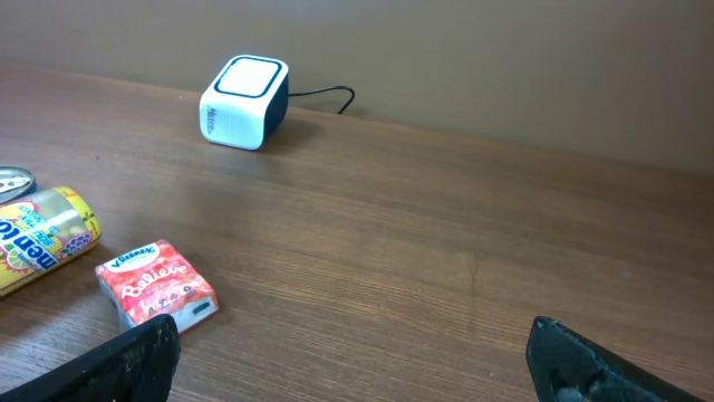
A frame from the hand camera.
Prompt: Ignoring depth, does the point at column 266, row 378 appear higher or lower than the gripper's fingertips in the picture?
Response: Lower

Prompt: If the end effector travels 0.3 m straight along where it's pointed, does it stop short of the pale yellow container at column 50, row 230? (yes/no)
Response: No

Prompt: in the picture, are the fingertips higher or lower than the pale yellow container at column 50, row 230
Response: Lower

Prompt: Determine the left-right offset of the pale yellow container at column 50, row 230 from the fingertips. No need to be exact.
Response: 0.22 m left

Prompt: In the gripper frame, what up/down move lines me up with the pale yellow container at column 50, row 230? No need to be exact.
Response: 0.06 m down

